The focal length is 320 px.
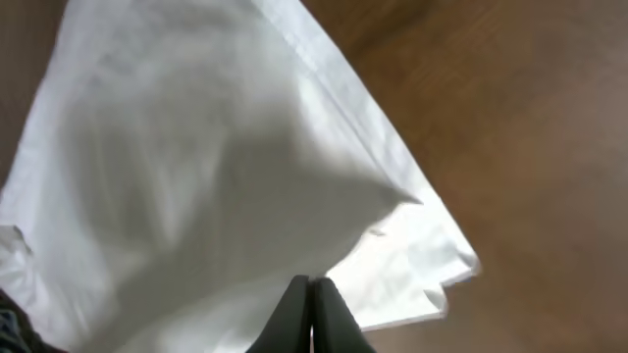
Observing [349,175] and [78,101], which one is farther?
[78,101]

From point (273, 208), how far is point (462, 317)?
13.9 cm

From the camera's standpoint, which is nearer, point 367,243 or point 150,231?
point 367,243

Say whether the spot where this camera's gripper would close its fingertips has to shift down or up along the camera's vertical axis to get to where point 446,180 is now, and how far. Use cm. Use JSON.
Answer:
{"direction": "up", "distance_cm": 3.2}

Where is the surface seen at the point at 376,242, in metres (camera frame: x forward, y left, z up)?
(0.200, -0.041, -0.042)

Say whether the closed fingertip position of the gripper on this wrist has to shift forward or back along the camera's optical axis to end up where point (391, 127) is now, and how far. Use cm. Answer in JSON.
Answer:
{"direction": "forward", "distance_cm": 7.5}

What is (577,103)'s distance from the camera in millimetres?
134

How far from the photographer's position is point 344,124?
0.179 meters

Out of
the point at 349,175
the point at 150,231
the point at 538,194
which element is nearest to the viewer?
the point at 538,194

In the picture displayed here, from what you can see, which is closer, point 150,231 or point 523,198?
point 523,198

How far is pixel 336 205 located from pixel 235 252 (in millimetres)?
98

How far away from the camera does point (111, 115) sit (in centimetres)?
25.0

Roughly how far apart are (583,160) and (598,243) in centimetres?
4.3

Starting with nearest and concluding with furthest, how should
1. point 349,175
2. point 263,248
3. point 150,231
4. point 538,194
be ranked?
point 538,194 → point 349,175 → point 263,248 → point 150,231

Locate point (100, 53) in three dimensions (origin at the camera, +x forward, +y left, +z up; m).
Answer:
(0.228, 0.152, 0.088)

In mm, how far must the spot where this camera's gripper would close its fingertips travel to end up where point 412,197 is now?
104

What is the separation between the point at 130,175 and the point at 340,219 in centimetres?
18.3

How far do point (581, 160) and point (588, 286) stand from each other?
0.223ft

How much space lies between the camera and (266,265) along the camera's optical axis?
24.4 cm

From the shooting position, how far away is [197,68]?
0.201 m

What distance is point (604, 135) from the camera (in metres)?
0.134

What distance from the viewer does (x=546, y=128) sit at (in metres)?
0.141

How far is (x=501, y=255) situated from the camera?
17.0 centimetres

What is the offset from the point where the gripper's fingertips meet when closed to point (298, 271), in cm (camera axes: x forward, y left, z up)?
(14.2, 0.9, -3.6)

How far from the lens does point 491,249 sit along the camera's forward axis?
17.2cm

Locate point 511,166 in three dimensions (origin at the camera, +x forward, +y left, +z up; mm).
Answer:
(153, -97, 4)

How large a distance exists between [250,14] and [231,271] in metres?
0.189
